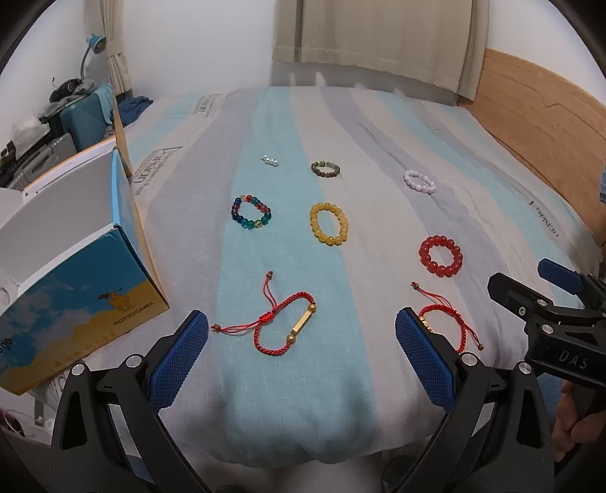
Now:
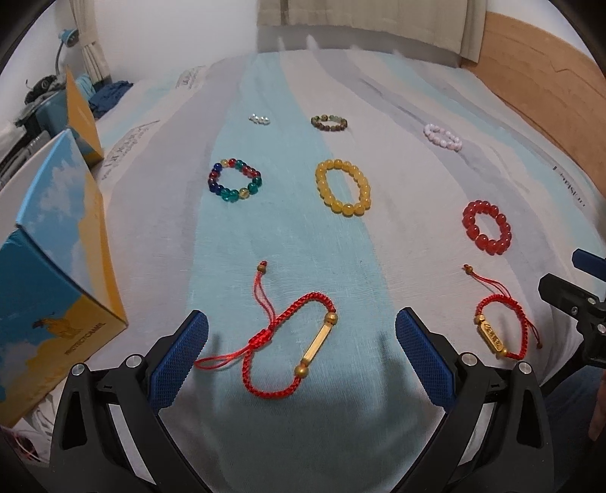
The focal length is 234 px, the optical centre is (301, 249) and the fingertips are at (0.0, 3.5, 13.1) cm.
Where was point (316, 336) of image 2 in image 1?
[301, 317]
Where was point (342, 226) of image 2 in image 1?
[325, 252]
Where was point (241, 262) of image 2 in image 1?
[254, 271]
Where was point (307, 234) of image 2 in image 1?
[299, 256]
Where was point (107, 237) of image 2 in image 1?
[147, 244]
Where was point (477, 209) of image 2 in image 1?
[434, 242]
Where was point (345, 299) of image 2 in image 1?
[321, 299]
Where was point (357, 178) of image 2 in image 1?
[340, 218]
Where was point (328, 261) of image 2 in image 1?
[311, 274]
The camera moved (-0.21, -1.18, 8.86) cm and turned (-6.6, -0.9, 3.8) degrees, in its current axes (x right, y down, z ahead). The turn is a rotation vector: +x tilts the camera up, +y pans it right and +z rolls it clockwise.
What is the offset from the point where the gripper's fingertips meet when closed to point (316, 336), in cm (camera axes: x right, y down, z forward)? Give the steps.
Match in image 1: (301, 317)
Lens distortion: small
With the camera's turn undone = (301, 317) rotated by (6.6, 0.9, -3.8) degrees = (308, 288)
Parallax in y = 288 - 336 = -48 px
Pixels from centre = 288 - 249 = 39 px
Depth = (focal length * move down - pixels from centre * move ahead) / parallax = (234 * (-1.18) - 39 * 8.86) / (-48) = (-276.12 - 345.54) / (-48) = -621.66 / (-48) = 13.0 cm
Right of the camera ≈ 0.9 cm
Down from the camera ≈ 5.1 cm
From the fingertips = (right, down, depth) - fingertips = (0.9, 5.1, 13.0) - (0.0, 3.5, 13.1) = (0.9, 1.6, -0.1) cm
Is that point where the fingertips would close? maybe
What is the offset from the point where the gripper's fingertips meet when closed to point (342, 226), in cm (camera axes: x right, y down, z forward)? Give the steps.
Match in image 1: (325, 252)
Lens distortion: too large to triangulate
Estimated depth ≈ 18.9 cm
Right of the camera = (x - centre x) * depth / focal length = (342 - 301) * 18.9 / 234 = 3.3 cm
Down from the camera = (y - centre y) * depth / focal length = (226 - 249) * 18.9 / 234 = -1.9 cm
From the fingertips = (right, down, depth) - fingertips = (3.3, -1.9, 18.9) - (0.0, 3.5, 13.1) = (3.3, -5.4, 5.8) cm
Is that point where the fingertips would close? no
